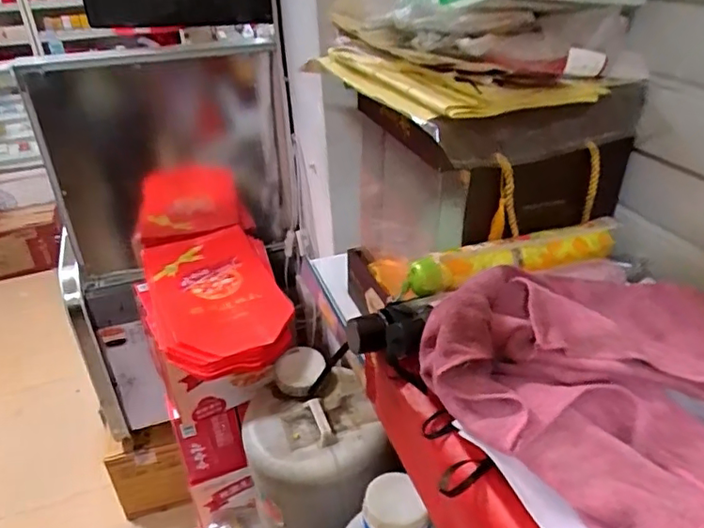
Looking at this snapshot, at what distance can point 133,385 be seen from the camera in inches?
56.00

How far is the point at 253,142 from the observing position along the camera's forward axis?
199.2 cm

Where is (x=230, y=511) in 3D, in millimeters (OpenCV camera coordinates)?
(-296, 605, 1356)

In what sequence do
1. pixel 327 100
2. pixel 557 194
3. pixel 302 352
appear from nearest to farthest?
1. pixel 557 194
2. pixel 327 100
3. pixel 302 352

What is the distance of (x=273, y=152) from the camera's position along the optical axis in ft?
6.583

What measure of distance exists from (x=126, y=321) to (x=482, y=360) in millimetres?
1127

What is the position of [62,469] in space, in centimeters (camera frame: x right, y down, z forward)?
(-92.8, 65.9, 178.1)

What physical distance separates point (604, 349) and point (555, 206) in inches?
8.56

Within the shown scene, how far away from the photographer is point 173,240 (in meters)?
1.292

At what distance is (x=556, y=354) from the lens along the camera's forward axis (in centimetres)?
44.2

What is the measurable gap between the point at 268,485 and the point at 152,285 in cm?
50.2

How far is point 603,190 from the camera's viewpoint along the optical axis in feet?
2.119

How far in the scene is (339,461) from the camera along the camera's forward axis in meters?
0.915

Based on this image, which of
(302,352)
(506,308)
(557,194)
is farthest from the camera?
(302,352)

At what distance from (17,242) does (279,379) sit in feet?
6.702

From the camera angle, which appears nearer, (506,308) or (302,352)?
(506,308)

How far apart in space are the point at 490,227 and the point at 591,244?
0.364ft

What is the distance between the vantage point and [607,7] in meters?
0.551

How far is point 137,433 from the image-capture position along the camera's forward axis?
1.572m

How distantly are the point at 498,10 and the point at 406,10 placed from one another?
117 millimetres

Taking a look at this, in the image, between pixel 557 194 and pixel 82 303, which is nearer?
pixel 557 194

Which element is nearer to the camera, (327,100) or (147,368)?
(327,100)

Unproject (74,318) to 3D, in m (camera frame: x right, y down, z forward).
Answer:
(-0.671, 0.133, 1.344)
